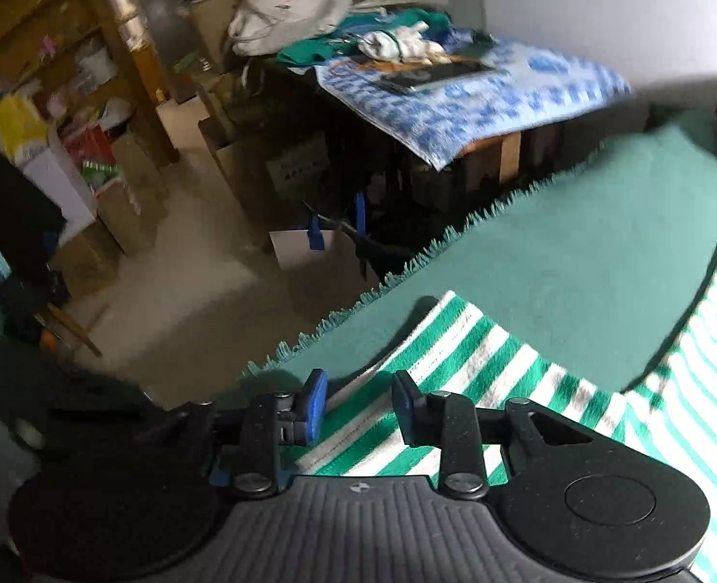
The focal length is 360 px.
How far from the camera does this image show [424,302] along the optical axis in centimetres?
20.8

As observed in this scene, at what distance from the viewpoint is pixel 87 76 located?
144.7 centimetres

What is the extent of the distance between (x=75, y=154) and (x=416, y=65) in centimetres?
171.3

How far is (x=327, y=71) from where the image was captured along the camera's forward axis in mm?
506

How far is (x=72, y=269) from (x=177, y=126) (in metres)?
1.823

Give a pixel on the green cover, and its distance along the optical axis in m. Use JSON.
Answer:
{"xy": [580, 246], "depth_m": 0.212}

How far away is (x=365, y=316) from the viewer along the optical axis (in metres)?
0.210

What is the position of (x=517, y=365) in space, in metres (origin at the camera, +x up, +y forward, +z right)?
(-0.036, 0.163, 0.078)

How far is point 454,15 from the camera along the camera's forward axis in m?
0.480

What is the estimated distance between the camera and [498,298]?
0.200 metres

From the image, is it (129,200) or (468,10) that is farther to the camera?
(129,200)

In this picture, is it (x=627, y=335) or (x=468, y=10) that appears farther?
(x=468, y=10)

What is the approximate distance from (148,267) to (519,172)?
158.2 centimetres

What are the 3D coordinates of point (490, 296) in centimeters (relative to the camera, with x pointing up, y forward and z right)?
(-0.3, 20.2, 7.7)

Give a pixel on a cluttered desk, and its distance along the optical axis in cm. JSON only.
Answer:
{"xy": [460, 96], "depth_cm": 38.9}

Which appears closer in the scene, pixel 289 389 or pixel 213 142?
pixel 289 389

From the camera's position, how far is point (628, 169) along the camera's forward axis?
25.3 centimetres

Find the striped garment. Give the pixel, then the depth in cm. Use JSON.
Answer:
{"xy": [460, 362], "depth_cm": 17.3}

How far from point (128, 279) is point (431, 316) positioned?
1730 mm

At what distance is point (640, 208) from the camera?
22.2cm
